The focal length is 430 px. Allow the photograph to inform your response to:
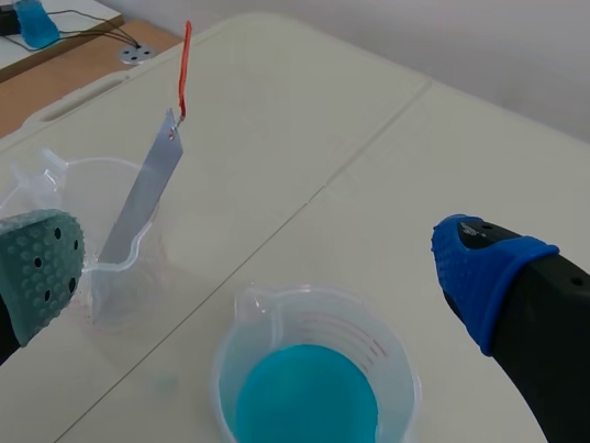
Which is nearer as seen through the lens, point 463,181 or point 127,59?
point 463,181

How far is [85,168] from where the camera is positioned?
265 mm

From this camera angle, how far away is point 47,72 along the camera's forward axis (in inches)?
32.92

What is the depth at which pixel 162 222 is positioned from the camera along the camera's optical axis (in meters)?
0.348

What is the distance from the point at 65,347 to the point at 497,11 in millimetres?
573

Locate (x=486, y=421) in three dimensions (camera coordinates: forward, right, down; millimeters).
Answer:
(259, 116, 122)

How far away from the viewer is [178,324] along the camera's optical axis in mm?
293

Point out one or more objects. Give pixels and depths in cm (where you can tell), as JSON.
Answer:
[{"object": "blue beaker", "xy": [308, 398]}, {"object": "plate", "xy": [149, 192], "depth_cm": 23.4}]

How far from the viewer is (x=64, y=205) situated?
272 mm

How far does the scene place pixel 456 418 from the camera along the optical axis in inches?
10.24

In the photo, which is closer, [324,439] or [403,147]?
[324,439]

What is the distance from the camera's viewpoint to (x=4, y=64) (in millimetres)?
827

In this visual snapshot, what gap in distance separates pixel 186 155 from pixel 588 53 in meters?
0.466

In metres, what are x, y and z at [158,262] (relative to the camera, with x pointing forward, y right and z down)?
(0.289, -0.091, 0.027)

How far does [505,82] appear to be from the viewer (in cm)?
56.4

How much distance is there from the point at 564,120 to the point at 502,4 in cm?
16.7

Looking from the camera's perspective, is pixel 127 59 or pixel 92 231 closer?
pixel 92 231

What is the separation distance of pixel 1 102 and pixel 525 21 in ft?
2.807
